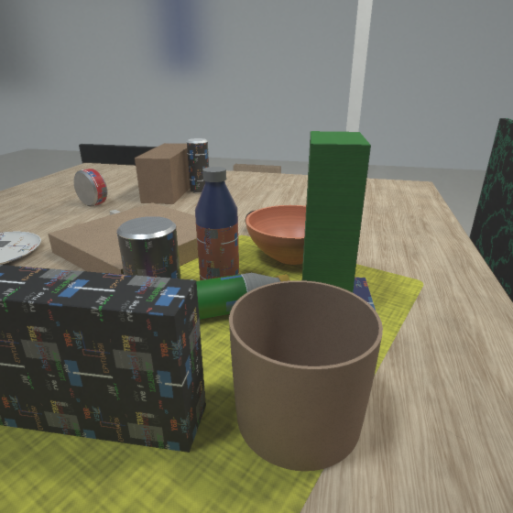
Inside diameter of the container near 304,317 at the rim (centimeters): 12
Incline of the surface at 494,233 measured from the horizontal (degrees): 90
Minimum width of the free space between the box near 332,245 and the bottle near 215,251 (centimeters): 9
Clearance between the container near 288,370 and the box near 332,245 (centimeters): 10
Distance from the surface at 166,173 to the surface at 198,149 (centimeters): 11
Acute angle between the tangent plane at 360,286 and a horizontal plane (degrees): 0
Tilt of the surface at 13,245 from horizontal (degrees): 0
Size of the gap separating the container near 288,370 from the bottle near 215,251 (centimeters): 16
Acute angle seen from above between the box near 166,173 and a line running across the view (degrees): 83
